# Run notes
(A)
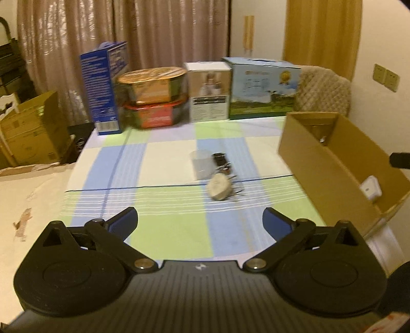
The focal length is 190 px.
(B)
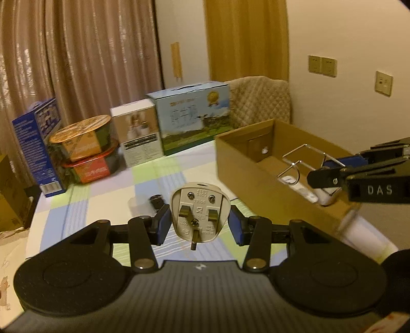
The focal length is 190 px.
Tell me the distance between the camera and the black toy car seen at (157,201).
~438 mm
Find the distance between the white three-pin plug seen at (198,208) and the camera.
~145 mm
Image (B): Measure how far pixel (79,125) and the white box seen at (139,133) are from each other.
~200 mm
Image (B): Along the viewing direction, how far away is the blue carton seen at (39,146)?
~404 mm
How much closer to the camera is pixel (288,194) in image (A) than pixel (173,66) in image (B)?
656 mm
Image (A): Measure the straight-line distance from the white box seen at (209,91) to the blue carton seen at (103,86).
~323 mm
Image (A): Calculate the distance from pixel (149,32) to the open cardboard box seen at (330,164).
~1490 mm
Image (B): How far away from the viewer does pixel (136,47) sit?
~1247 mm
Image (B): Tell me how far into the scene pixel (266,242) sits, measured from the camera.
~75 mm
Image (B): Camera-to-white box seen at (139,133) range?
~570 mm
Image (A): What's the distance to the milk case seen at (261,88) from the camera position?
~590 mm
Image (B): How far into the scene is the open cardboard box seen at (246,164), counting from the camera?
~369 mm
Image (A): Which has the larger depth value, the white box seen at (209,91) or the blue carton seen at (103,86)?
the white box
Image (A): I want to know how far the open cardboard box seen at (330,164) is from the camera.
~305 mm
